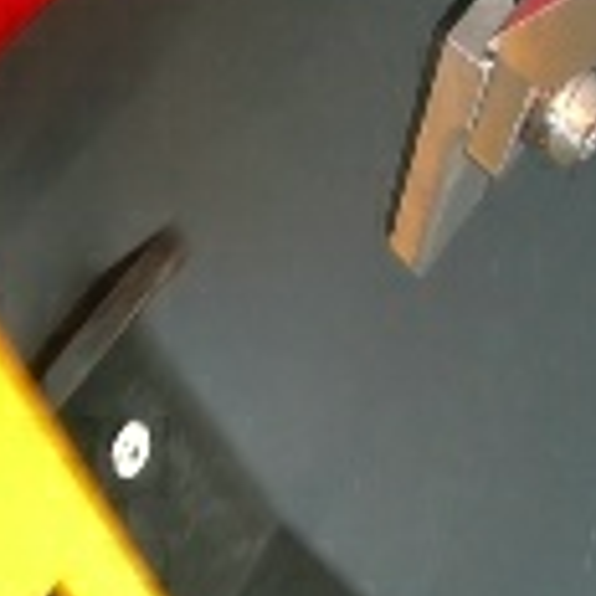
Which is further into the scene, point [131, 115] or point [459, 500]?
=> Point [459, 500].
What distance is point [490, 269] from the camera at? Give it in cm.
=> Approximately 29.1 cm.
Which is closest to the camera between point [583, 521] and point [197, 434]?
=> Point [197, 434].
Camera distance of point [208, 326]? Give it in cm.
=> Approximately 24.6 cm.
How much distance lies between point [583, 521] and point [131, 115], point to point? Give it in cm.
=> Approximately 18.8 cm.
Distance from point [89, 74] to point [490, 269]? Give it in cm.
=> Approximately 14.8 cm.
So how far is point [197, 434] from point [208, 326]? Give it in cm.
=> Approximately 2.5 cm.
